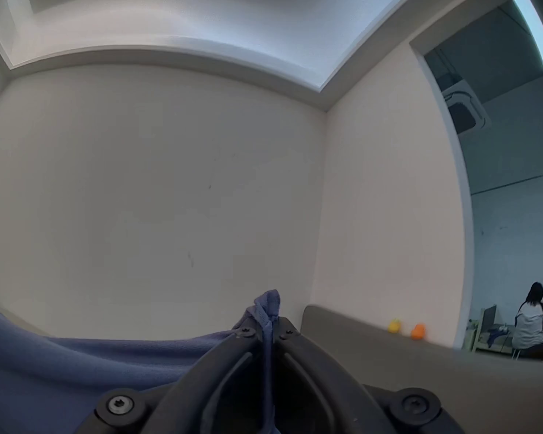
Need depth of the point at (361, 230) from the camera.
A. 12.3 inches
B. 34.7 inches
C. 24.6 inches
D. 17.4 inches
B
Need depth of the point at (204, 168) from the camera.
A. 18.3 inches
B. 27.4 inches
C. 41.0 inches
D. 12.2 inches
C
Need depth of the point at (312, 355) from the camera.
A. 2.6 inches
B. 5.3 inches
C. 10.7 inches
A
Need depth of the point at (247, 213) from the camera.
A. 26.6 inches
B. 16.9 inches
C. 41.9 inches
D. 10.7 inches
C
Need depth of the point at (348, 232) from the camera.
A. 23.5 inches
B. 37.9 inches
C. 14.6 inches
B
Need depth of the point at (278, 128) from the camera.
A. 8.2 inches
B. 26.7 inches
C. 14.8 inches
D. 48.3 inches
D
